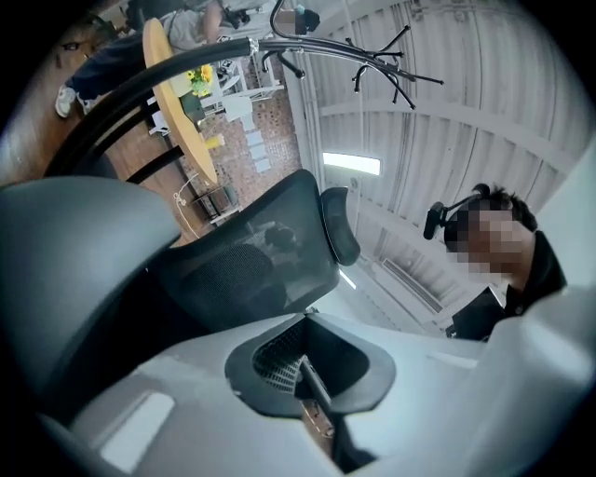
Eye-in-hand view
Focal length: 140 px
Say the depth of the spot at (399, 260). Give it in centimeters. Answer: 243.6 centimeters
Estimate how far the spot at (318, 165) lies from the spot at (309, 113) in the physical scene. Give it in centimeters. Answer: 103.7 centimeters
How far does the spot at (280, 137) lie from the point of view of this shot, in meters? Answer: 2.353 meters
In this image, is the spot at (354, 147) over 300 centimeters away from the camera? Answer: No
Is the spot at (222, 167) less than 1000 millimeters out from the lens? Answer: No
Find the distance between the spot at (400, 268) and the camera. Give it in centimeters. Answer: 243.6 centimeters
